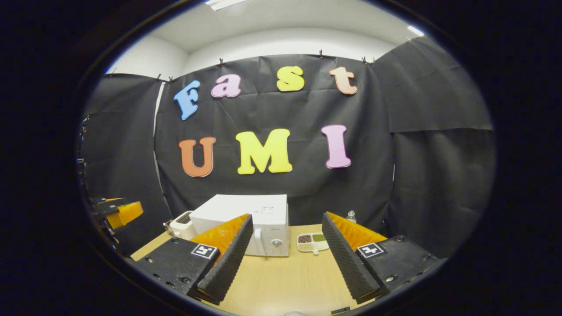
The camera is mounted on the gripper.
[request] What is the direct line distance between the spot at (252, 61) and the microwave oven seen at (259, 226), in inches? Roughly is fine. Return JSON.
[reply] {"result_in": 46}
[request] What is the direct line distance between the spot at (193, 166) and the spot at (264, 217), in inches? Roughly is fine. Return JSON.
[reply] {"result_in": 30}
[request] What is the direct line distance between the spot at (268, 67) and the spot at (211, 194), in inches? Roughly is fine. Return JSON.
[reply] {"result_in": 45}
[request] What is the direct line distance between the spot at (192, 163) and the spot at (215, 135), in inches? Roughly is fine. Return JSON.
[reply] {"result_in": 12}
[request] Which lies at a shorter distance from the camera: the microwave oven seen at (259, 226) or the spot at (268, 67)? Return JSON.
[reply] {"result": "microwave oven seen at (259, 226)"}
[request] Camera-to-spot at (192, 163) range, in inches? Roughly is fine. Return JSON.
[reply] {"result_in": 35}
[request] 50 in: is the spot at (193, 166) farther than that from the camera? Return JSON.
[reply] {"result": false}
